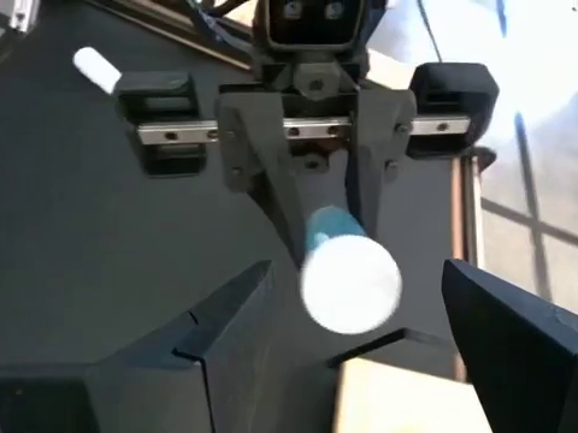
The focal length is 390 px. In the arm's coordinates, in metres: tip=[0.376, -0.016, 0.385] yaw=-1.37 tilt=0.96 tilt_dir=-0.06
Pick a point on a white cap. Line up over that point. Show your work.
White cap: at (351, 272)
Where the gripper would land: (370, 282)
Gap right in the image ≈ -0.008 m
Gap up in the image ≈ 0.000 m
Image right, in the arm's axes = (cos(yaw), sin(yaw)) = (cos(-1.37), sin(-1.37)) = (0.199, -0.980)
Image up, in the arm's axes = (-sin(yaw), cos(yaw)) = (0.980, 0.199)
Move = gap right · image right + gap up · image up = -0.008 · (0.199, -0.980) + 0.000 · (0.980, 0.199) = (-0.002, 0.008) m
Target = tip + move = (0.376, -0.016) + (-0.002, 0.008) = (0.374, -0.008) m
Length of the move = √((-0.002)² + 0.008²) = 0.008 m
Lined up before the move (within 0.02 m)? 0.008 < 0.02, so yes
